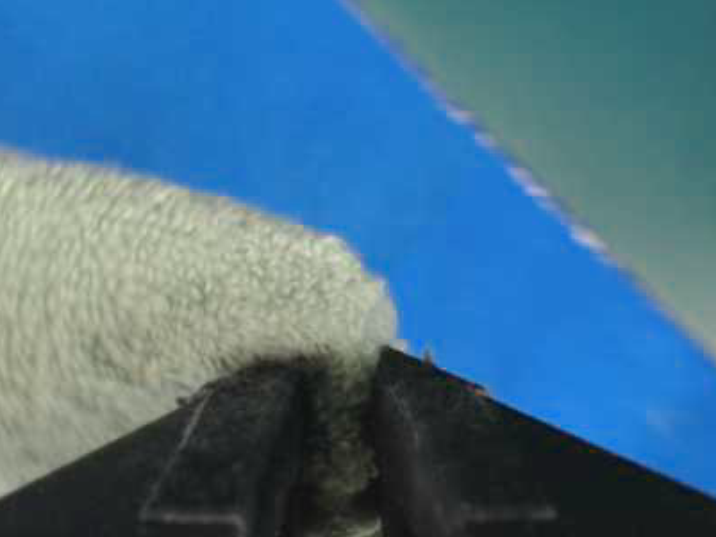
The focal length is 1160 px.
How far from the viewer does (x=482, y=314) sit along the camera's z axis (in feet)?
1.43

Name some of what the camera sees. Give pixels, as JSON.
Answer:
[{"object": "dark green wall", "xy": [690, 81]}]

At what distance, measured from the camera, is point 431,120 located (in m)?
0.45

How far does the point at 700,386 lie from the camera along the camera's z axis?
0.47 metres

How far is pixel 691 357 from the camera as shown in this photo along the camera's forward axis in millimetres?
473

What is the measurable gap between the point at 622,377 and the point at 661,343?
2.6cm

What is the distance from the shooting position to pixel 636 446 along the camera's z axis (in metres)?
0.45

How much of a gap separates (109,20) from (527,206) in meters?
0.17

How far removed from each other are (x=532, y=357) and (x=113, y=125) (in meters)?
0.18

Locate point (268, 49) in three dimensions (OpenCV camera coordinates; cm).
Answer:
(-3.2, -7.9, 42.3)

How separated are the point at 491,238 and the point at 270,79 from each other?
103mm

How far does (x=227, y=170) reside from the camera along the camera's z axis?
0.41 m

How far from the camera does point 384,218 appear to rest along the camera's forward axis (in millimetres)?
428

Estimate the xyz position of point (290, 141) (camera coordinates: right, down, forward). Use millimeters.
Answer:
(-24, -45, 419)

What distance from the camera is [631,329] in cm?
46.4
